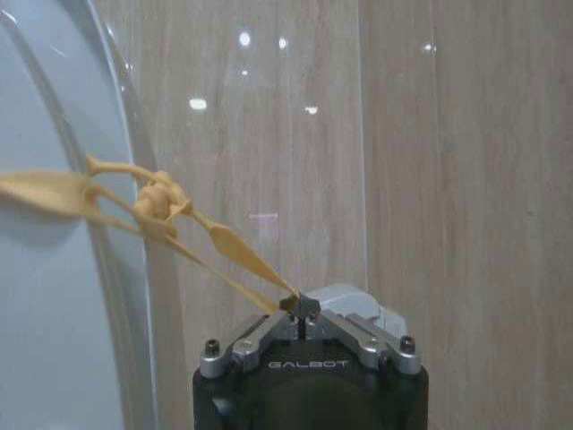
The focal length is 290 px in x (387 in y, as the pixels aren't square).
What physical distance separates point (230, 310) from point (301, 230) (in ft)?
0.596

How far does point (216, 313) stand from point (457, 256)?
1.357 feet

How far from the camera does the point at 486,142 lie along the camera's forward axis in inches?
13.10

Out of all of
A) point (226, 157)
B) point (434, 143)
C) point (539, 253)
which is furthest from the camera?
point (226, 157)

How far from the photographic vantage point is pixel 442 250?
1.367 ft

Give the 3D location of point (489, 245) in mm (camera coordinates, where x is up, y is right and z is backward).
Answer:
(-24, 233, -335)

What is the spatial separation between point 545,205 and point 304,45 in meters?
0.484

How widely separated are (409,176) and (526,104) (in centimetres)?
22.1

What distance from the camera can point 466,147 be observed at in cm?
36.3

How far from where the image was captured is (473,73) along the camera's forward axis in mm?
348

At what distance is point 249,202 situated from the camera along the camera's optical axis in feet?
1.863

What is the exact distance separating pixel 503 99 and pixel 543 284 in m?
0.147

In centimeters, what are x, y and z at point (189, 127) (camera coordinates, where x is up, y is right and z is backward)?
(13.5, -20.0, -57.5)

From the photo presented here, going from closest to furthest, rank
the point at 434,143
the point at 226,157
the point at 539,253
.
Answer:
1. the point at 539,253
2. the point at 434,143
3. the point at 226,157

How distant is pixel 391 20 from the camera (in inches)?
21.15

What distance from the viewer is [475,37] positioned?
34.1 centimetres

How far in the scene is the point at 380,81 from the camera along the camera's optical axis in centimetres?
59.6

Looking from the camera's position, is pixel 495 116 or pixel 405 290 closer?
pixel 495 116

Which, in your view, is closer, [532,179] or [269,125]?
[532,179]

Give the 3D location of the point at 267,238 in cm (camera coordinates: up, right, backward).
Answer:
(-3.0, -4.4, -56.5)

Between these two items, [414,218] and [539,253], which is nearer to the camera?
[539,253]

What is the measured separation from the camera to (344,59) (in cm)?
61.7

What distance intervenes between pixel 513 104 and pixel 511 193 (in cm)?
6.9
